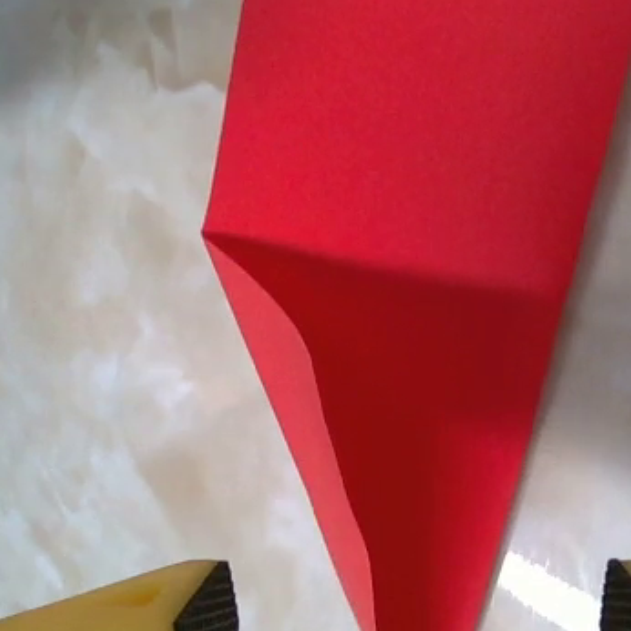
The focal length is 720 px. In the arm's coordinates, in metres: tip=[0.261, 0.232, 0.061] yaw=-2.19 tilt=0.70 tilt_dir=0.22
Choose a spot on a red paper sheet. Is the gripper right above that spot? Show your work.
Red paper sheet: pixel (438, 30)
Spot straight below the gripper: (562, 508)
Error right in the image ≈ -0.025 m
Error up in the image ≈ 0.095 m
Image right, in the arm's axes = (cos(yaw), sin(yaw)) = (cos(-2.19), sin(-2.19)) = (-0.580, -0.814)
Image up, in the arm's axes = (-sin(yaw), cos(yaw)) = (0.814, -0.580)
Move = error right × image right + error up × image up = -0.025 × (-0.580, -0.814) + 0.095 × (0.814, -0.580) = (0.092, -0.035) m
Target = tip + move = (0.261, 0.232) + (0.092, -0.035) = (0.353, 0.197) m
Length of the move = √(0.092² + (-0.035)²) = 0.098 m
Lined up (within 0.02 m)? 0.098 ≥ 0.02, so no
